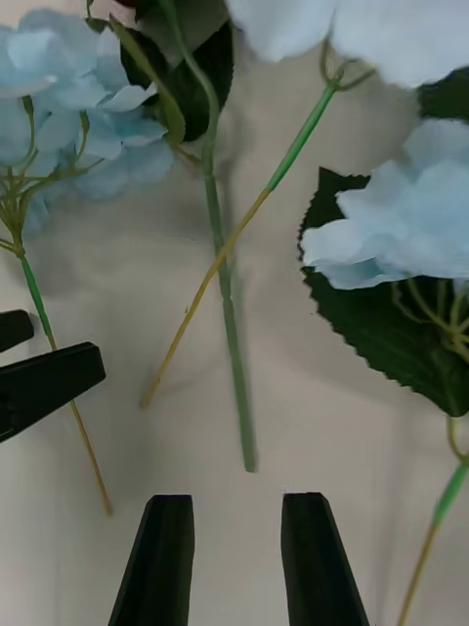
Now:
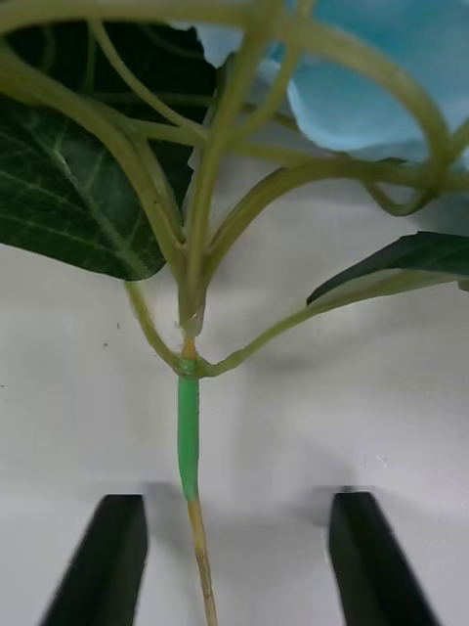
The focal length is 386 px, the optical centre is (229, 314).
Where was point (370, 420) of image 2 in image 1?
out of view
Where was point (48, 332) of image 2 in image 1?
[362, 410]
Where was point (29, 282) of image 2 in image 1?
[364, 384]
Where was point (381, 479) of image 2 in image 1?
out of view
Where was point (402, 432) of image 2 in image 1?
out of view
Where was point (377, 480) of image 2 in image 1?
out of view
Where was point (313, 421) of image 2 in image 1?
out of view
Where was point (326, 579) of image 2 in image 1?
out of view
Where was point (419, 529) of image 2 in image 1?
out of view
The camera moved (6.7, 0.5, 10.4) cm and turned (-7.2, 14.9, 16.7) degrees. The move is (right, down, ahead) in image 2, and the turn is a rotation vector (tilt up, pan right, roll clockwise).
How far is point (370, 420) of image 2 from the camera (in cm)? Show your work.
Match in image 1: out of view, so can't triangulate
Estimated depth ~ 9.3 cm
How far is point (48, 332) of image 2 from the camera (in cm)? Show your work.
Match in image 1: (362, 410)
Lens distortion: small
With the camera's turn undone = (362, 410) rotated by (7.2, -14.9, -16.7) degrees = (270, 331)
Parallax in x = 270 - 48 = 222 px
Pixels from centre = 270 - 229 = 41 px
Depth = (focal length * move right - pixels from centre * move ahead) / parallax = (386 * 6.7 - 41 * 10.4) / 222 = (2586.2 - 426.4) / 222 = 2159.8 / 222 = 9.7 cm
